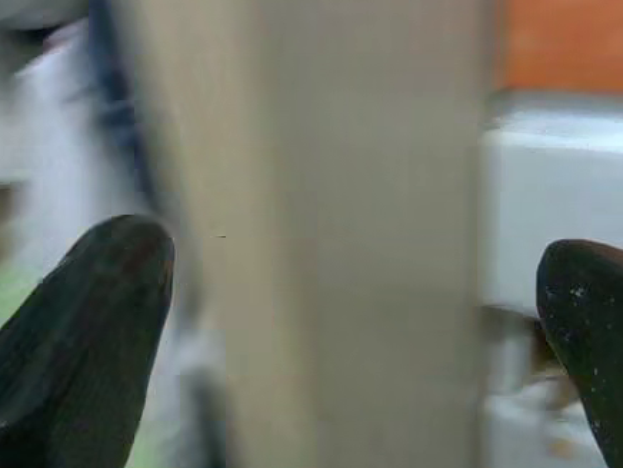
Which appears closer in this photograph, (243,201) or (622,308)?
(622,308)

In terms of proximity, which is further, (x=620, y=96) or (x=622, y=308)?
(x=620, y=96)

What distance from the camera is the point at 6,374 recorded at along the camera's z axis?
0.200ft

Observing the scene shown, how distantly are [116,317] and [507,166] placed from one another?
1.255ft

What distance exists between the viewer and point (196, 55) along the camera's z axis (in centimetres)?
18.2

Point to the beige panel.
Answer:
[330, 202]

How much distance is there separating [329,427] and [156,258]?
205 millimetres

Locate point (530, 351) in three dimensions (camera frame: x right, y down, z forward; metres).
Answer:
(0.194, 0.104, 0.518)

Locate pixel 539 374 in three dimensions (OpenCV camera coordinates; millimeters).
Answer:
(204, 125, 523)

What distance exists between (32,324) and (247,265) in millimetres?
152

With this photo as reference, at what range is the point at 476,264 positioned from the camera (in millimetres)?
451

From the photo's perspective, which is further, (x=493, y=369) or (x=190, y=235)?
(x=493, y=369)

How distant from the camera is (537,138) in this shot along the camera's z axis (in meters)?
0.397

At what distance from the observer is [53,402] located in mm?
60

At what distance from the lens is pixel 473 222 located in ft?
1.410

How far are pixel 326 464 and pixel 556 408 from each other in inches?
12.67

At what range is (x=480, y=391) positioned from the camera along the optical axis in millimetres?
543

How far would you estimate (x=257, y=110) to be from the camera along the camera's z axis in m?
0.188
